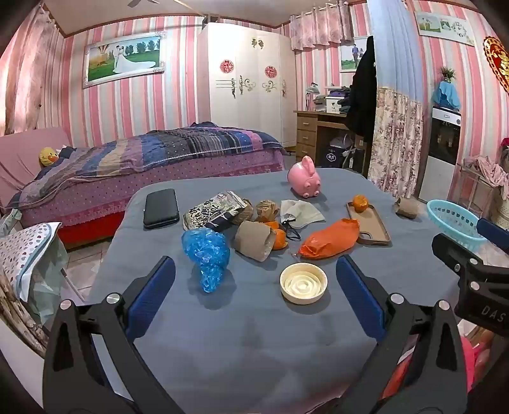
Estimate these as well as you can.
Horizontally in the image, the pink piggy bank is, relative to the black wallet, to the right.
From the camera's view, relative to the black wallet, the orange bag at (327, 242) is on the right.
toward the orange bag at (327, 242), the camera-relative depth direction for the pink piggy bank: closer
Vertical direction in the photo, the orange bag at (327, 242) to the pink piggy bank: up.
